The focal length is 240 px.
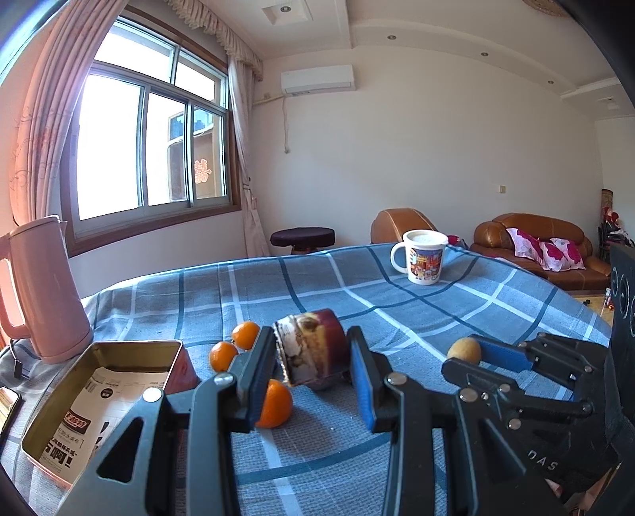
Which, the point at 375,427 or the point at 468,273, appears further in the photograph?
the point at 468,273

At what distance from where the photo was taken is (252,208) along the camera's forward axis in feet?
7.89

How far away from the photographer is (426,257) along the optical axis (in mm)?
444

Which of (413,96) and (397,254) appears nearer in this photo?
(397,254)

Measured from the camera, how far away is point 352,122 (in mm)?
2188

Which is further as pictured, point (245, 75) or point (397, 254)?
point (245, 75)

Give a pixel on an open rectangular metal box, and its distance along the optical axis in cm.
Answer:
(131,358), 23.0 cm

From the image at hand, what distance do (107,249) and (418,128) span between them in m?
2.85

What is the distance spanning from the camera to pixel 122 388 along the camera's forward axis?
0.20m

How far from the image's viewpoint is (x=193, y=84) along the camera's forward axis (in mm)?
1526

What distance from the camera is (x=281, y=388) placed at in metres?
0.19

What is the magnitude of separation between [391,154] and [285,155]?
44.63 inches

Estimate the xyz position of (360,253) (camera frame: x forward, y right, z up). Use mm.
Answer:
(536, 113, 41)

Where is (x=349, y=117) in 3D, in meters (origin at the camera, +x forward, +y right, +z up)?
(2.174, 0.413, 1.635)

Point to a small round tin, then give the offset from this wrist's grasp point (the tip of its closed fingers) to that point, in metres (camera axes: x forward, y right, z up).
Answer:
(312,350), offset (-0.029, 0.001, 0.001)

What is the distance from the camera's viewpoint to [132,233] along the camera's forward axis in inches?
42.53

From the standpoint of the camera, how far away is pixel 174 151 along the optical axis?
147.3cm

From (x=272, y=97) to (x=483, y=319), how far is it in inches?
113.30

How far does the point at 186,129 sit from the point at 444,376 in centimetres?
212.7
